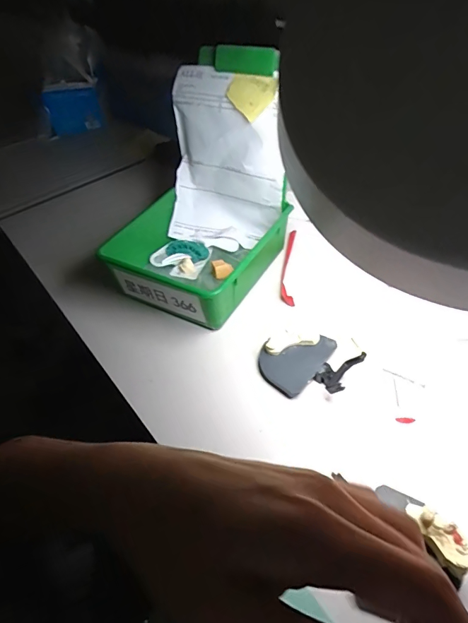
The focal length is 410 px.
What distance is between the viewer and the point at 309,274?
46.4 cm

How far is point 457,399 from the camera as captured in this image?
1.149 ft

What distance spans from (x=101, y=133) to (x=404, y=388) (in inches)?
28.56

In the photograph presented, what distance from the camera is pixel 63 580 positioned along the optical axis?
0.264 meters

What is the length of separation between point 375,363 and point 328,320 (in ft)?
0.220

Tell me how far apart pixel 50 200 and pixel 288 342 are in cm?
47.0

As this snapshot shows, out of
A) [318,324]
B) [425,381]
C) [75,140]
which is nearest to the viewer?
[425,381]

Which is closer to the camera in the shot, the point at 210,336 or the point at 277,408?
the point at 277,408

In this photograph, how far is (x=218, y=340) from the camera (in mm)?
415

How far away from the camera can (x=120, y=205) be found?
75.2 cm

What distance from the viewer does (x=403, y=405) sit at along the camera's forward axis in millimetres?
346

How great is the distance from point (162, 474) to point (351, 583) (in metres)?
0.086

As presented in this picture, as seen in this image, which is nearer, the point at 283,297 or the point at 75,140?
the point at 283,297

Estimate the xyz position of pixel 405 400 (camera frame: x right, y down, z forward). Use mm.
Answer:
(145, 75, 349)

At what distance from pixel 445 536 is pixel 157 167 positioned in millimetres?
653

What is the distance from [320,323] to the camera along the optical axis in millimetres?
415

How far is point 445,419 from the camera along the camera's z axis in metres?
0.337

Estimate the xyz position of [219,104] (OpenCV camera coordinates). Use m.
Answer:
(-0.016, -0.222, 0.444)

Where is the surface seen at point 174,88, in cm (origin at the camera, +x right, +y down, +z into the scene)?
(-6.6, -24.8, 46.1)

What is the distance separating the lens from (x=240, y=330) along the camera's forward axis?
418 millimetres

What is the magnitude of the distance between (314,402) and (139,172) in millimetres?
525

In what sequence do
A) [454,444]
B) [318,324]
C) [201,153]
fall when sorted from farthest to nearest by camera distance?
[201,153]
[318,324]
[454,444]

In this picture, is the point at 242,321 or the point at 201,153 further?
the point at 201,153
